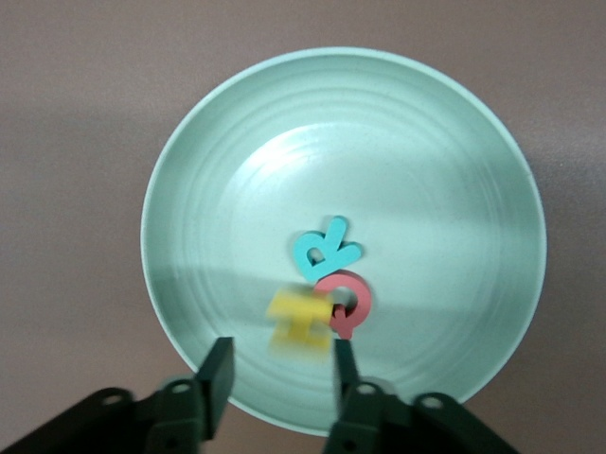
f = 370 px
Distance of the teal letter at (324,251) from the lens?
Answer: About 7.7 inches.
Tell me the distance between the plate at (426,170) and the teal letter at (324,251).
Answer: About 2.6 inches.
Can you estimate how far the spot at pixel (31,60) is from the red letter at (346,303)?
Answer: About 8.9 inches.
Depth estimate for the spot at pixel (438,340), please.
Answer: About 7.8 inches.
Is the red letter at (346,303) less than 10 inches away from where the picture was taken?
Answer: Yes.
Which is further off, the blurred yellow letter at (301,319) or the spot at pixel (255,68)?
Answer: The blurred yellow letter at (301,319).
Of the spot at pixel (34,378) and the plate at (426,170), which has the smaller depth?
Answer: The plate at (426,170).
